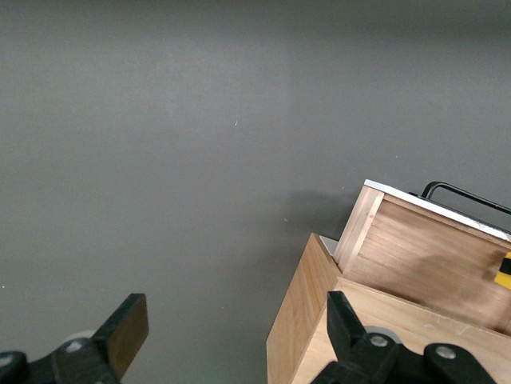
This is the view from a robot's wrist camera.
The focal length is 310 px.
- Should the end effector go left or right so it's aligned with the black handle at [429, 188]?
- right
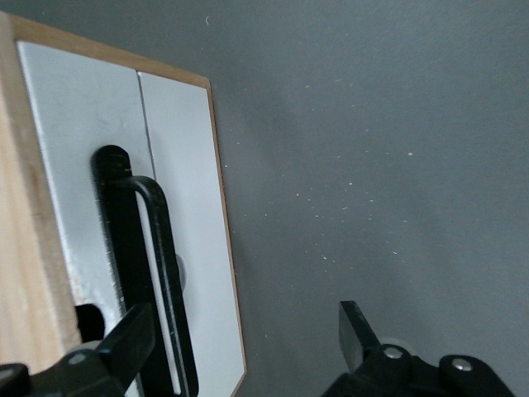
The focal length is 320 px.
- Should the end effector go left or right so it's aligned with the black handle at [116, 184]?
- left
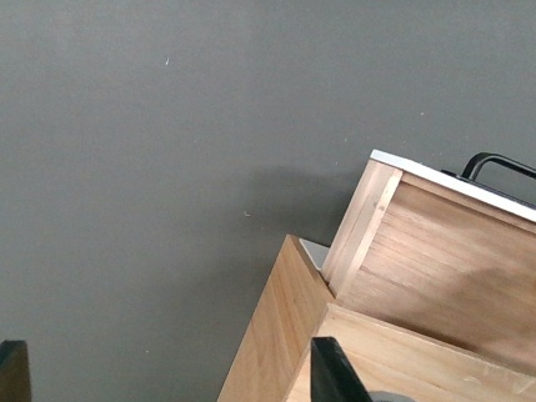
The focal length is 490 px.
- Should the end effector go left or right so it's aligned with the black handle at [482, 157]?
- right
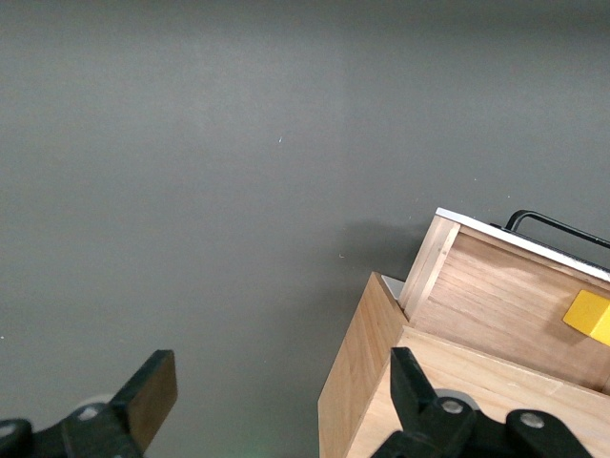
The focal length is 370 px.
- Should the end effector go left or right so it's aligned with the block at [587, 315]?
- right
